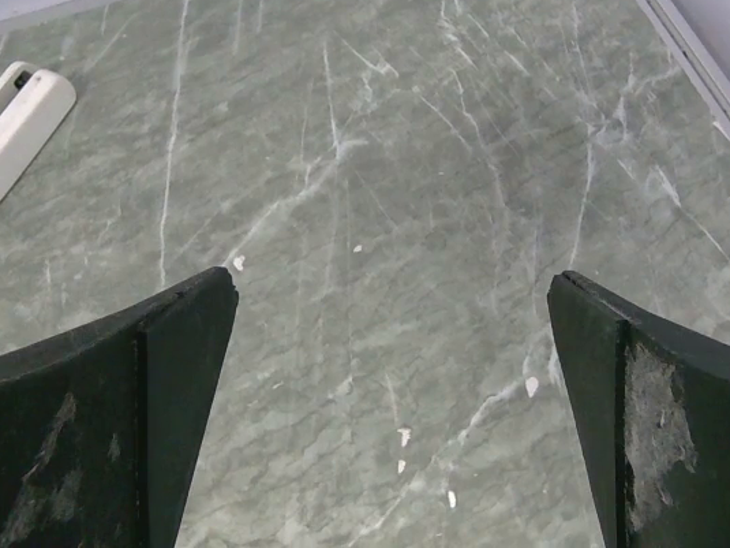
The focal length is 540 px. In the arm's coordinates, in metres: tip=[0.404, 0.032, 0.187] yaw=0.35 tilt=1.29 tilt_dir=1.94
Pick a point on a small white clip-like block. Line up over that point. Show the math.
Small white clip-like block: at (26, 104)
Going straight down, the gripper lands at: (423, 366)
Gap right in the picture ≈ -0.269 m
Gap up in the picture ≈ 0.168 m
Picture right, in the arm's axes = (cos(yaw), sin(yaw)) = (cos(0.35), sin(0.35)) = (0.939, 0.343)
Picture up, in the arm's axes = (-sin(yaw), cos(yaw)) = (-0.343, 0.939)
Move = gap right · picture right + gap up · picture up = -0.269 · (0.939, 0.343) + 0.168 · (-0.343, 0.939) = (-0.310, 0.065) m
New position = tip + move = (0.404, 0.032) + (-0.310, 0.065) = (0.094, 0.097) m
Distance to move = √((-0.310)² + 0.065²) = 0.317 m
Lined up already (within 0.02 m)? 0.317 ≥ 0.02, so no
